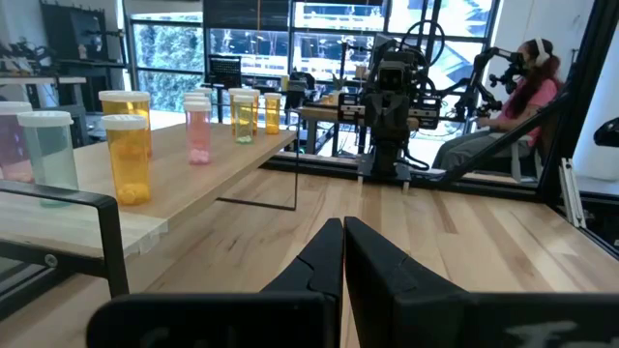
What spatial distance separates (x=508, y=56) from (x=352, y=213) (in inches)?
79.31

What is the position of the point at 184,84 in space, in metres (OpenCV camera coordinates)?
(-1.867, -1.341, 4.535)

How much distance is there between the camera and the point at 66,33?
11.099 feet

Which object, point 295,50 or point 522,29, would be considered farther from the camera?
point 295,50

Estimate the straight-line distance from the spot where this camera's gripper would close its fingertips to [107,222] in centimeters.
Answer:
12.0

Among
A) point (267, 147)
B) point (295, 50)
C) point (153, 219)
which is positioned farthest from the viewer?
point (295, 50)

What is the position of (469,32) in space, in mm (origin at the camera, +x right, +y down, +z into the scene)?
(1820, -1675, 3600)

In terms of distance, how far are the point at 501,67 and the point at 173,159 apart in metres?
2.426

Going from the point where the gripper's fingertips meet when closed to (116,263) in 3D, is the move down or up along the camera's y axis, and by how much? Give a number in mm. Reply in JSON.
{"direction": "down", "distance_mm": 26}

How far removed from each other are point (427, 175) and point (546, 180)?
249mm

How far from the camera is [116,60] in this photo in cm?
386.2

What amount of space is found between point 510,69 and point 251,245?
2260 mm

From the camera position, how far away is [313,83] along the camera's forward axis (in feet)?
12.728

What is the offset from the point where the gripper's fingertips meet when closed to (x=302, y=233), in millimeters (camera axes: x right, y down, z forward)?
(-27, 71, 390)

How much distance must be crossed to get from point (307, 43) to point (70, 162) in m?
4.218

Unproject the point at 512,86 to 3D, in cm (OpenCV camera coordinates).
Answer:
(133.1, -60.2, 207.0)

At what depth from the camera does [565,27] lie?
3.301 metres

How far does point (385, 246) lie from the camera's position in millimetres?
81

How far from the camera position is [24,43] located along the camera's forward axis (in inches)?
120.26

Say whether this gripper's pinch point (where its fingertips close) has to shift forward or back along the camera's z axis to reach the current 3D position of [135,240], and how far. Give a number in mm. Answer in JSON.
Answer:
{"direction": "forward", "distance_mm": 72}

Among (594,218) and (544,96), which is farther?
(544,96)

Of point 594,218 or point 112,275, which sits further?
point 594,218

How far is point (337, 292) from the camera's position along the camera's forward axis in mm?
60

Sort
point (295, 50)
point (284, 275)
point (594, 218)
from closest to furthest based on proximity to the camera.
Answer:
1. point (284, 275)
2. point (594, 218)
3. point (295, 50)

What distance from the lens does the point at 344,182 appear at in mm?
749

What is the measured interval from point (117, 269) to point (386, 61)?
0.608 metres

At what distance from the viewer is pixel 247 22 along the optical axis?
4144 millimetres
